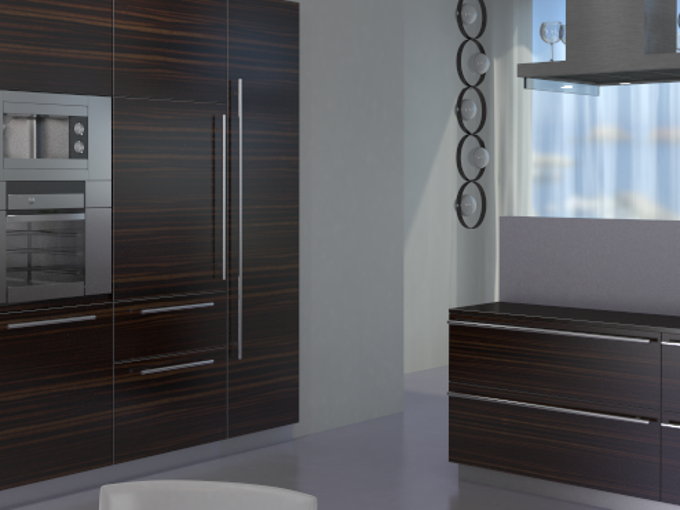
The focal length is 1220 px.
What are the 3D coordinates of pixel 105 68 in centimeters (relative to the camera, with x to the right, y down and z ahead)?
(-113, -90, 580)

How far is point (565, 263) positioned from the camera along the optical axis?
20.5ft

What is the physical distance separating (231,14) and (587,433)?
9.19 feet

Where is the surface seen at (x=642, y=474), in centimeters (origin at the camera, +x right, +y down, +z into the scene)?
(133, 96, 556)

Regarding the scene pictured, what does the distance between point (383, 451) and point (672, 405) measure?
1.86 meters

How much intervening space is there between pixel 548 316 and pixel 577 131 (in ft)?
12.6

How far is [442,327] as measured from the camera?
32.2 ft

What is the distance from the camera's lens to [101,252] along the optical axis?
5840 mm

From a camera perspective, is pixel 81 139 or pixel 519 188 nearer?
pixel 81 139

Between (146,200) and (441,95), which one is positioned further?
(441,95)

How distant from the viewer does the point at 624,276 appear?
607 centimetres

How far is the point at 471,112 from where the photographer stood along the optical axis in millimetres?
8697

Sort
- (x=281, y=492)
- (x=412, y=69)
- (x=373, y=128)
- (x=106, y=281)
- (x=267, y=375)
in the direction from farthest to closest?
1. (x=412, y=69)
2. (x=373, y=128)
3. (x=267, y=375)
4. (x=106, y=281)
5. (x=281, y=492)

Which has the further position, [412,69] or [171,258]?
[412,69]

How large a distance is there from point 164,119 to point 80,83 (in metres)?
0.56

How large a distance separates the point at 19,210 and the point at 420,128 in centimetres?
418

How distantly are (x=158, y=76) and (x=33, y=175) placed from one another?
927mm

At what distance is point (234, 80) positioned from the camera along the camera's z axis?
6.51m

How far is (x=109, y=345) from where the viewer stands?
19.4 ft

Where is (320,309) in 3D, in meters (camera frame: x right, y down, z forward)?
(-0.12, 0.32, 7.25)

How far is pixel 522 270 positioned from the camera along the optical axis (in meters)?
6.42

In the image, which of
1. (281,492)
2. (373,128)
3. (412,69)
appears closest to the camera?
(281,492)

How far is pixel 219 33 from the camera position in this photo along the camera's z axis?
6.40 meters
